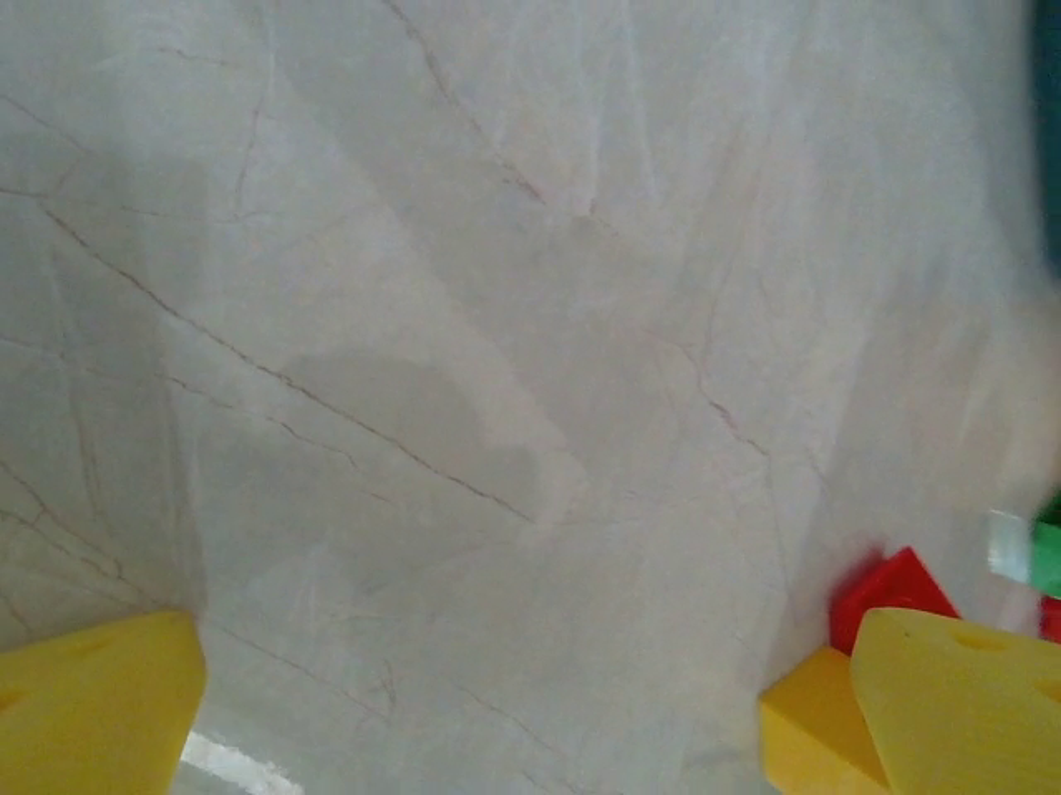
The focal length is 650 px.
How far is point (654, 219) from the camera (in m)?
0.127
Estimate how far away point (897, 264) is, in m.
0.176
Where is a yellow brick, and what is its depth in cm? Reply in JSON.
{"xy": [816, 741], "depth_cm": 17.0}
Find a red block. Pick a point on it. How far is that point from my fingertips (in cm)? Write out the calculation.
Where the fingertips would meet: pixel (526, 645), depth ~ 9.3 cm
Red block: pixel (897, 580), depth ~ 19.5 cm
Forward = object depth - fingertip depth = 19.5 - 9.3 = 10.2 cm
Right of the fingertips ~ 11.3 cm
Down from the fingertips ~ 2.0 cm
Distance = sqrt(forward**2 + right**2 + down**2) = sqrt(10.2**2 + 11.3**2 + 2.0**2) = 15.4 cm
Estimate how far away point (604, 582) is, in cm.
14.0
